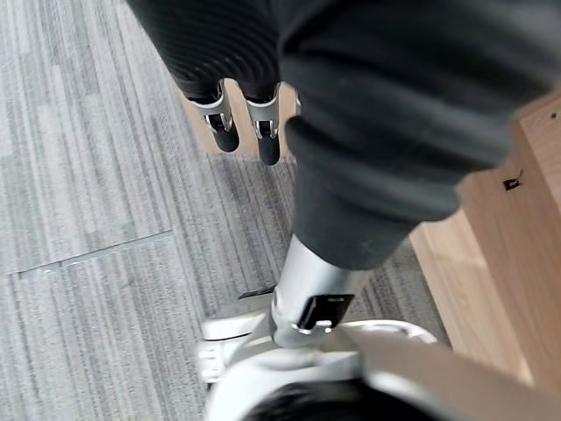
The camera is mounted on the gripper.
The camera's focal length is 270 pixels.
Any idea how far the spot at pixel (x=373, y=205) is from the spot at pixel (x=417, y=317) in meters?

about 0.66 m

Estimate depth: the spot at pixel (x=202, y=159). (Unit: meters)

about 0.63 m

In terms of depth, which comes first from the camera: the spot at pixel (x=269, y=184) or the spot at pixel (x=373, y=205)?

the spot at pixel (x=373, y=205)

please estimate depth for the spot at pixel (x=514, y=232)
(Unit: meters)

about 0.61 m

